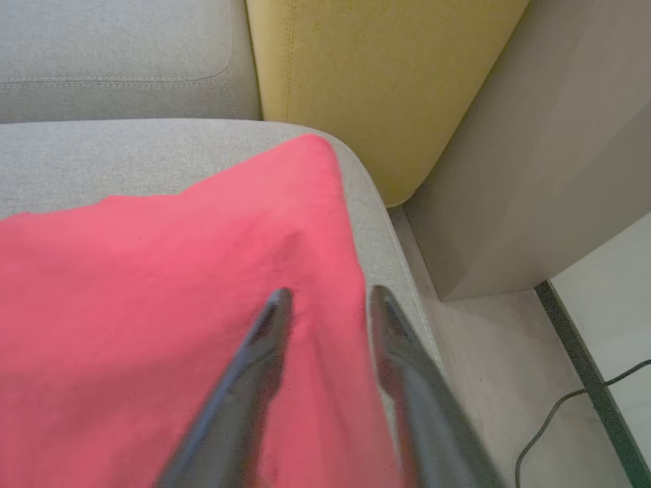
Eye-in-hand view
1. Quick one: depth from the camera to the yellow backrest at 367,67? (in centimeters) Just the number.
41.5
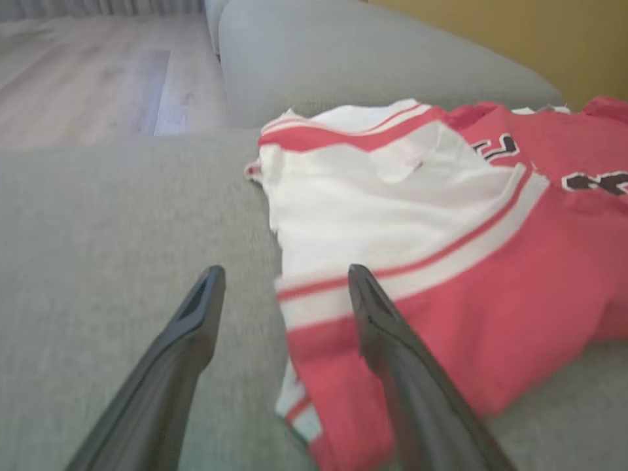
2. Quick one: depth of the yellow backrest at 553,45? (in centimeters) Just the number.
64.9
